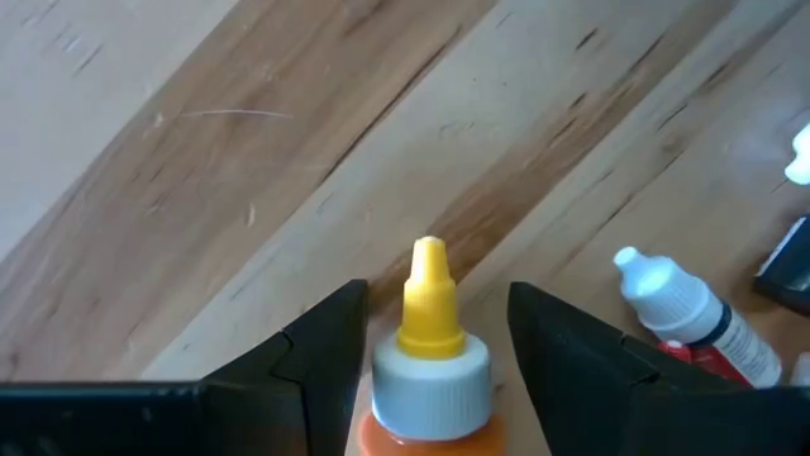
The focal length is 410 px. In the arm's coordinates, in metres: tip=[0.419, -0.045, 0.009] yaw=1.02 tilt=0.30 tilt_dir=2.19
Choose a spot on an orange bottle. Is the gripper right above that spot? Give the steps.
Orange bottle: at (424, 379)
Going straight down, the gripper lands at: (445, 302)
Error right in the image ≈ -0.009 m
Error up in the image ≈ -0.010 m
Image right, in the arm's axes = (cos(yaw), sin(yaw)) = (cos(1.02), sin(1.02)) = (0.523, 0.852)
Image up, in the arm's axes = (-sin(yaw), cos(yaw)) = (-0.852, 0.523)
Move = error right × image right + error up × image up = -0.009 × (0.523, 0.852) + (-0.010) × (-0.852, 0.523) = (0.004, -0.013) m
Goal = tip + move = (0.419, -0.045) + (0.004, -0.013) = (0.423, -0.058) m
Distance to move = √(0.004² + (-0.013)²) = 0.014 m
Lined up (within 0.02 m)? 0.014 < 0.02, so yes
